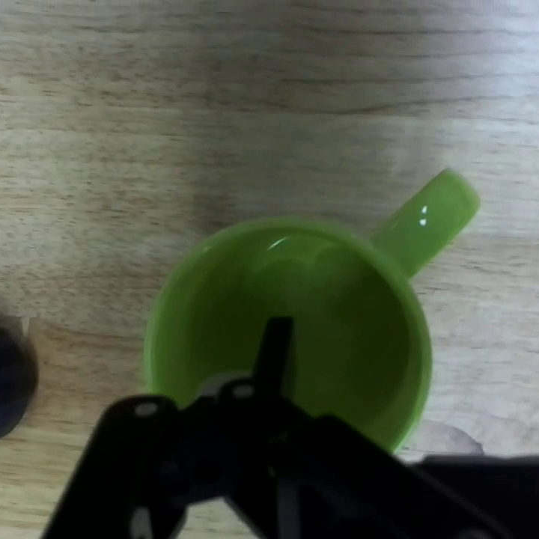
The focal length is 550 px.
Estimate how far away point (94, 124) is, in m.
0.256
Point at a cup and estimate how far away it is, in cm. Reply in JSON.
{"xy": [284, 266], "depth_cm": 23.2}
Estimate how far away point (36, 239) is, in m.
0.264
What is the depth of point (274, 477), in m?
0.100
